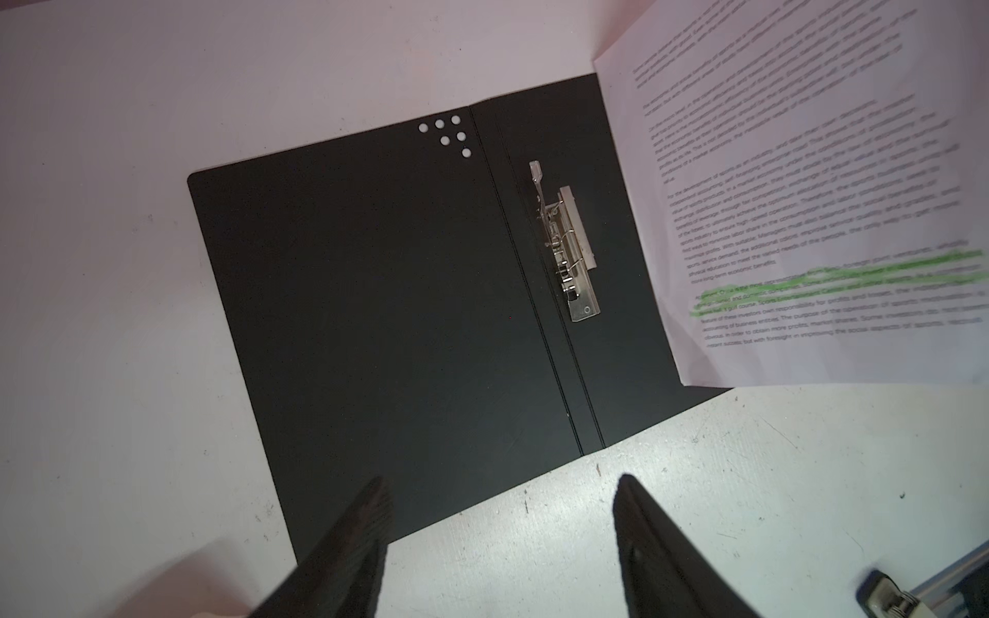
Operator: Along the approach direction, how far must the gripper still advance to reach the metal clip at <568, 243> in centimeters? Roughly is fine. Tell me briefly.
Robot: Around 24 centimeters to go.
Operator: Relative to my fingertips, how far to the side is the metal clip at <568, 243> in centimeters? Roughly is fine. Tell me briefly.
Robot: About 7 centimeters to the right, I think.
